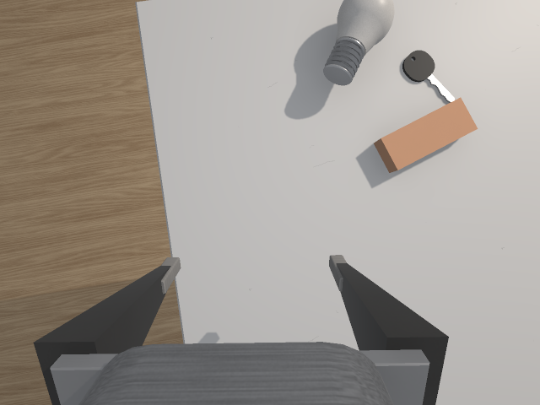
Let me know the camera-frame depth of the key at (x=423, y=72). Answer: 24.9 cm
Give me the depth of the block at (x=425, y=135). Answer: 23.3 cm
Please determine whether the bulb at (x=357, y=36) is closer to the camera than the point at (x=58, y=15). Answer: yep
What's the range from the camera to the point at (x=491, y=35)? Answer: 25.5 cm
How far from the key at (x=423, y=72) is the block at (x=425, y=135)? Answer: 6.2 cm
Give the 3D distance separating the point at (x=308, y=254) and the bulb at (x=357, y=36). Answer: 17.8 cm
